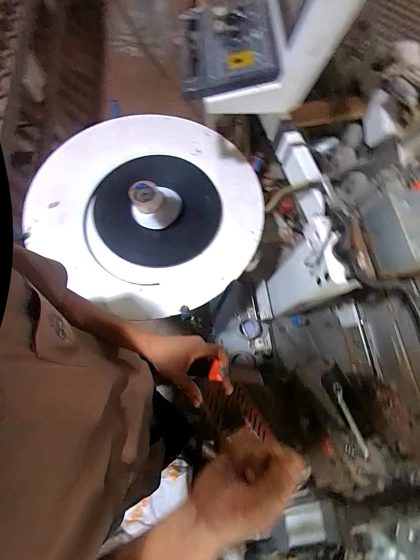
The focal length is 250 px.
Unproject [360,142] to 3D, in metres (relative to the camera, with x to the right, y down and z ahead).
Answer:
(0.474, -0.435, 0.783)

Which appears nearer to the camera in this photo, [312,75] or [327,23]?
[327,23]

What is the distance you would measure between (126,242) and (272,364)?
580 millimetres

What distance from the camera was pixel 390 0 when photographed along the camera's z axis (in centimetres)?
136.9

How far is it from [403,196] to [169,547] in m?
0.644

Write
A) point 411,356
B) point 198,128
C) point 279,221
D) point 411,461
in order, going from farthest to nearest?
point 279,221, point 198,128, point 411,356, point 411,461

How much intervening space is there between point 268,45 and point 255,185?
350mm

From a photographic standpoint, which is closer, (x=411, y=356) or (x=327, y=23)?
(x=327, y=23)

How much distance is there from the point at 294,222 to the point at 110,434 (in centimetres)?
97.4

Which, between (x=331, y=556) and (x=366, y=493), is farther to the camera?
(x=366, y=493)

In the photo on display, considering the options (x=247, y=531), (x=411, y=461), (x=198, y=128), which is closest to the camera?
(x=247, y=531)

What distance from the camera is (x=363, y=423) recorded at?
58.3 cm

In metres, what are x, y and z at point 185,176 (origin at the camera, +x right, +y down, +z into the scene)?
(-0.086, -0.361, 0.863)

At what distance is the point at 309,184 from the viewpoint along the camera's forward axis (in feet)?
2.036

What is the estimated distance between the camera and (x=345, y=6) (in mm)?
468

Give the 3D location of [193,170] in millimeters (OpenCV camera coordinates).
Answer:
(-59, -383, 867)

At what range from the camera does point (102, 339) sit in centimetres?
47.8

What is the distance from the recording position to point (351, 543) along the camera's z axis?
60.3 centimetres

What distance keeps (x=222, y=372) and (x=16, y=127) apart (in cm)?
222.4

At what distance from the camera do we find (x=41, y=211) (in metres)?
0.827

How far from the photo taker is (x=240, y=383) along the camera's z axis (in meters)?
0.723

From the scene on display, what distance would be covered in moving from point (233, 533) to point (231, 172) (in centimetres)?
88.2

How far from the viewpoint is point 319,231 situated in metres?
0.586
